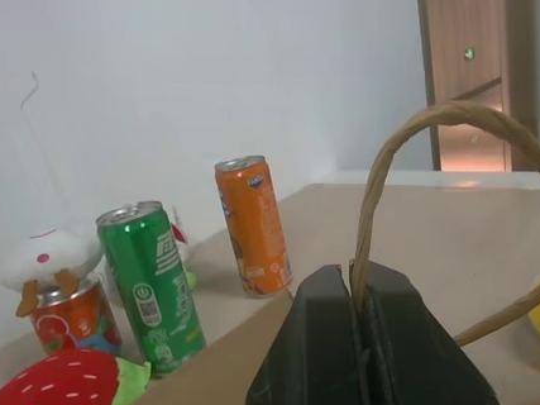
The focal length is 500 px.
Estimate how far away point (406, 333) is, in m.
0.069
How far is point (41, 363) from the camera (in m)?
0.376
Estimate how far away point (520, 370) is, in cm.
34.6
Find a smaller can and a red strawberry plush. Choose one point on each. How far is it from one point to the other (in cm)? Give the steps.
Smaller can: at (243, 177), depth ≈ 49.8 cm
Red strawberry plush: at (73, 389), depth ≈ 35.3 cm
Difference in the image plane ≈ 20.1 cm
Depth difference = 49.8 - 35.3 = 14.5 cm
Distance = sqrt(difference in the image plane^2 + depth difference^2) = sqrt(20.1^2 + 14.5^2) = 24.8 cm
